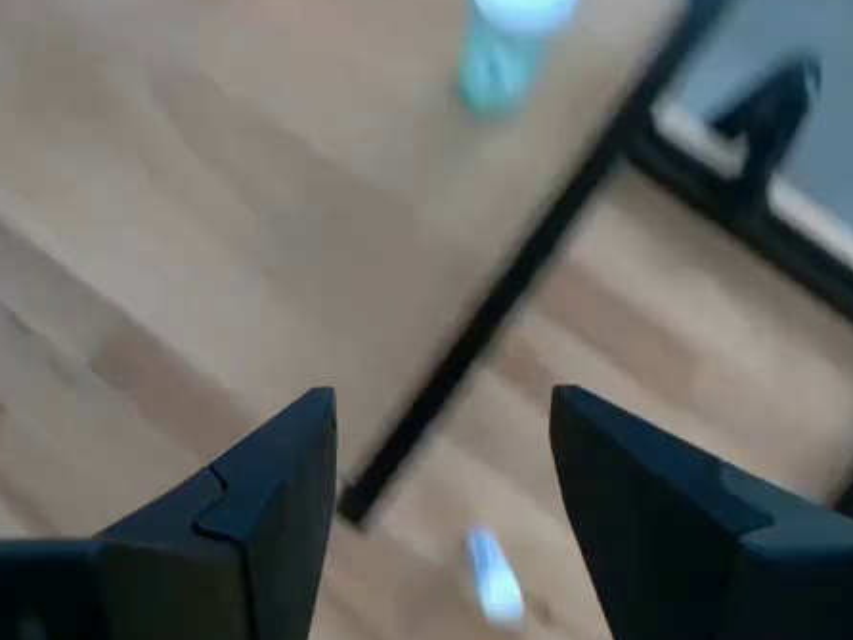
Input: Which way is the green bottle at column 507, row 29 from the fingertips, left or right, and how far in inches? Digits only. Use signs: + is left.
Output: -0.6
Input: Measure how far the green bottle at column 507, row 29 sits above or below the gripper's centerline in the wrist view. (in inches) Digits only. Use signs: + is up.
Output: 2.6
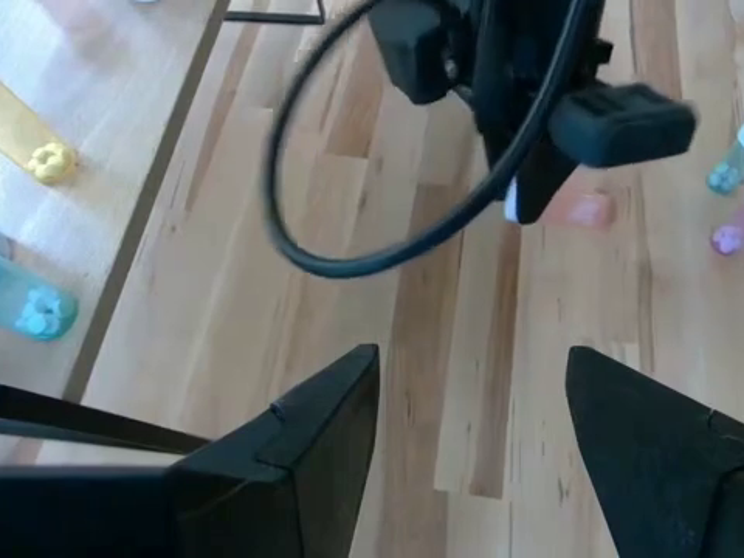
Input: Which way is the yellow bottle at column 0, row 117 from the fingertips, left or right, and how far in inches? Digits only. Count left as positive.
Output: 7.6
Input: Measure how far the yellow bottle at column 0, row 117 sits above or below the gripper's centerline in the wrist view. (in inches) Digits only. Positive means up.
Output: 2.0
